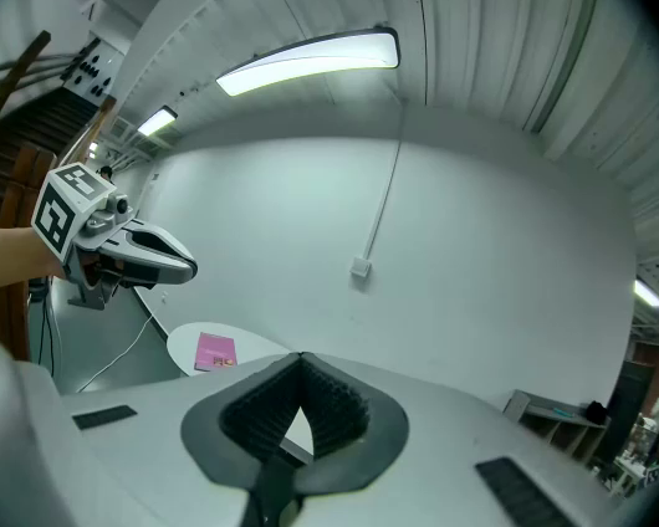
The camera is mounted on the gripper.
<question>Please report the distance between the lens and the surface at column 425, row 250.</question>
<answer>~87.1 cm.</answer>
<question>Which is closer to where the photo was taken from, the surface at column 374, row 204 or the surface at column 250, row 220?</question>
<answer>The surface at column 374, row 204.</answer>
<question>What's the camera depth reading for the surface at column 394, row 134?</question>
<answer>~101.0 cm.</answer>
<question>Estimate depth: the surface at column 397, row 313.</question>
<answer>~86.5 cm.</answer>
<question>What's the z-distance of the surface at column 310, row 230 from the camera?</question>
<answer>~106.9 cm.</answer>
